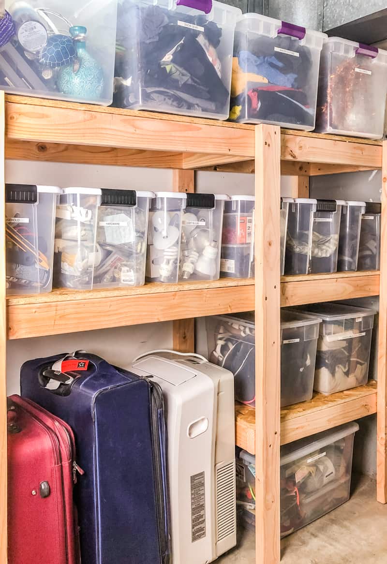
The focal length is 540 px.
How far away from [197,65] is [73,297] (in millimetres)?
797

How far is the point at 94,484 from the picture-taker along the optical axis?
1526 millimetres

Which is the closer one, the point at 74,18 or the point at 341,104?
the point at 74,18

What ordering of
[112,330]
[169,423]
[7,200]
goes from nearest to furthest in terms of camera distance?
[7,200] → [169,423] → [112,330]

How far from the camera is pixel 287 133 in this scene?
6.15ft

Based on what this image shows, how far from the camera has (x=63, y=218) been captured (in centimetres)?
154

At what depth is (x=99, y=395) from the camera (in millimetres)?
1515

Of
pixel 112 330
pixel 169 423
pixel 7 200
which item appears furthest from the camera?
pixel 112 330

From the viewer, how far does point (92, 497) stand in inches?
60.5

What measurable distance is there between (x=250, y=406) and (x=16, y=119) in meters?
1.31

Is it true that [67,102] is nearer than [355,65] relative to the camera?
Yes

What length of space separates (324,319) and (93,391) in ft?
3.44

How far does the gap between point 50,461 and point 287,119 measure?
1341 mm

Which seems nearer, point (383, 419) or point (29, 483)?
point (29, 483)

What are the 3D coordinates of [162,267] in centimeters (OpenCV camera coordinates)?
(-10, -5, 175)

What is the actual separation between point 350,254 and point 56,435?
1.38 m

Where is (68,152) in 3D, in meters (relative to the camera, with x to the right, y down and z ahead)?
(-0.46, -0.47, 1.96)

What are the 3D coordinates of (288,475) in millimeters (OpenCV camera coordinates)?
(361, 734, 2035)

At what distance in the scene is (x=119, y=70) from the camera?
161 centimetres

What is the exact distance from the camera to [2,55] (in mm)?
1354

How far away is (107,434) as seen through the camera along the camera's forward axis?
1.53 meters

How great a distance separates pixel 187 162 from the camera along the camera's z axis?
222 centimetres

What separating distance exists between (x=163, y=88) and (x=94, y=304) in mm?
666
